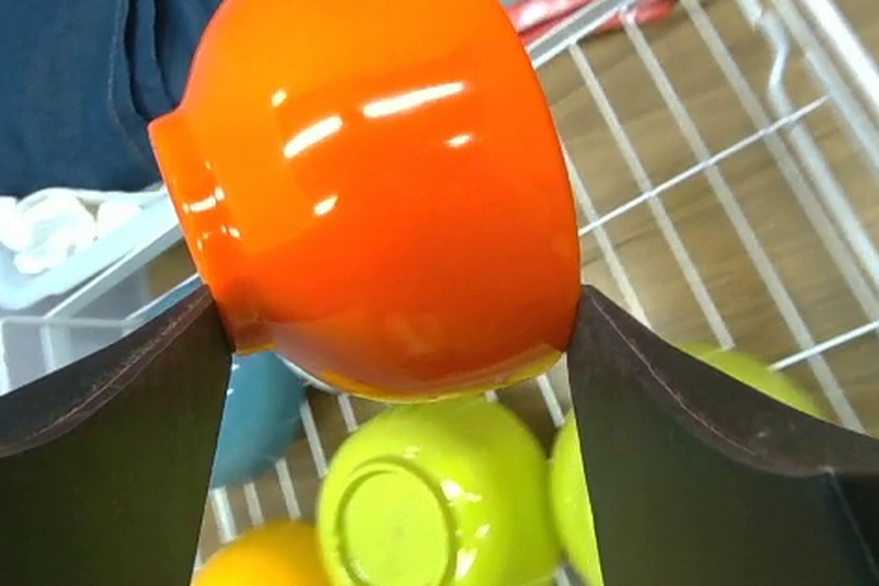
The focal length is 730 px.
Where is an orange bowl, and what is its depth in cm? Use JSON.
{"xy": [359, 146], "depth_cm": 11.7}
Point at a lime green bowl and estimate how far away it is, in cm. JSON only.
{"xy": [433, 518], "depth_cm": 28.5}
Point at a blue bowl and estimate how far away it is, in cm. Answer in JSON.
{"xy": [261, 421], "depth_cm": 36.8}
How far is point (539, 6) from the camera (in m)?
0.372
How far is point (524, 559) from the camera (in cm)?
28.9
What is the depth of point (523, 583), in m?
0.290
